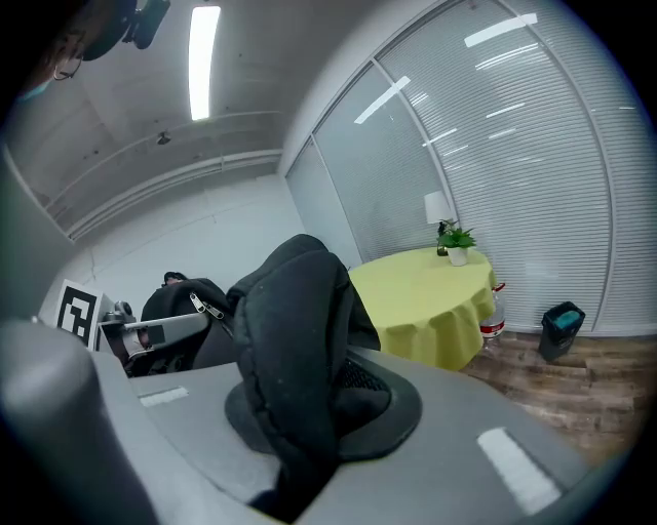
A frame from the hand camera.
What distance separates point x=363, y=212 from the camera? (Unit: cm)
156 centimeters, roughly.

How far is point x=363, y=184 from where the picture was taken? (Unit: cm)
Looks like 141 centimeters.

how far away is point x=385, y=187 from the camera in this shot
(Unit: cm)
125 centimeters from the camera.

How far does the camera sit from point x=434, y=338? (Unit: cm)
The depth is 42 centimeters.

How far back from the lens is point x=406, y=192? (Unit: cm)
The camera is 112 centimeters from point x=406, y=192.

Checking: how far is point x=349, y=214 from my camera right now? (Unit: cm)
I'd say 173 centimeters.

